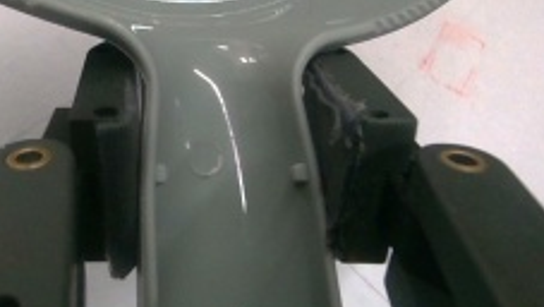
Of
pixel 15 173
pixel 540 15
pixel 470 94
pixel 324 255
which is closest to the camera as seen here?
pixel 15 173

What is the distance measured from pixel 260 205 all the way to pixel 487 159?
0.04 m

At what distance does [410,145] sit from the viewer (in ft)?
0.29

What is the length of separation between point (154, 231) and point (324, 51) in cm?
5.1

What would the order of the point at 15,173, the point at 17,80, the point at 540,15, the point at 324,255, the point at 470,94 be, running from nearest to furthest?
the point at 15,173
the point at 324,255
the point at 17,80
the point at 470,94
the point at 540,15

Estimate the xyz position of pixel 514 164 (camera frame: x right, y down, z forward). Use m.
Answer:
(0.110, 0.005, 0.263)

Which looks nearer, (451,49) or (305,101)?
(305,101)

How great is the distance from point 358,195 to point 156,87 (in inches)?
1.55

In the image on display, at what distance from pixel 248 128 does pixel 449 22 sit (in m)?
0.23

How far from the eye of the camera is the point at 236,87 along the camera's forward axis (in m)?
0.10

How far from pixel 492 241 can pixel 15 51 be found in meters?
0.20

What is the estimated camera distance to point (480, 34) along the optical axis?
0.984 ft

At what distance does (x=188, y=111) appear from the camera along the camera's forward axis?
0.318 ft

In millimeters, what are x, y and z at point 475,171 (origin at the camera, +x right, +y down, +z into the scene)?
(30, 3, 84)

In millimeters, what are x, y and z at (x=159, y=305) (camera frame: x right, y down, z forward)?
(-18, 24, 83)

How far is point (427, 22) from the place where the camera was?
0.962ft

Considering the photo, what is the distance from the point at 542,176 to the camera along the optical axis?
265 millimetres

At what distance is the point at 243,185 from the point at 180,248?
0.051 ft

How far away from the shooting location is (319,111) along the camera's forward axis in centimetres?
9.8

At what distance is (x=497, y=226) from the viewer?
72 mm

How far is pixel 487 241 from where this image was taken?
6.9 cm

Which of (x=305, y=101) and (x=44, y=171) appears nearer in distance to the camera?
(x=44, y=171)
